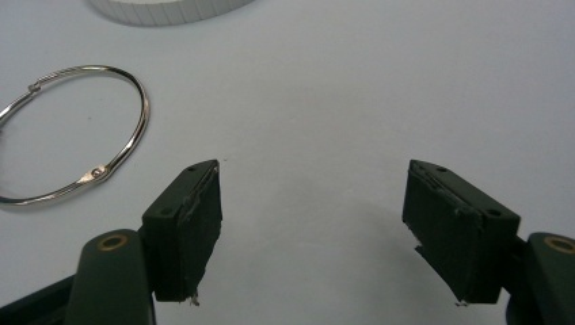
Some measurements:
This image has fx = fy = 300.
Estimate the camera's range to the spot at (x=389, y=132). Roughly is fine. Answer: 14 centimeters
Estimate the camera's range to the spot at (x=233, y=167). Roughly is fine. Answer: 14 centimeters
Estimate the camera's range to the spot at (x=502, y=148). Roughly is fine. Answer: 13 centimeters
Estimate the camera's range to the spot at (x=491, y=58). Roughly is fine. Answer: 16 centimeters
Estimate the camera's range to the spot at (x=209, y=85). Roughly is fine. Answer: 16 centimeters
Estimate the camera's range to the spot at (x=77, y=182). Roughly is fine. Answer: 14 centimeters
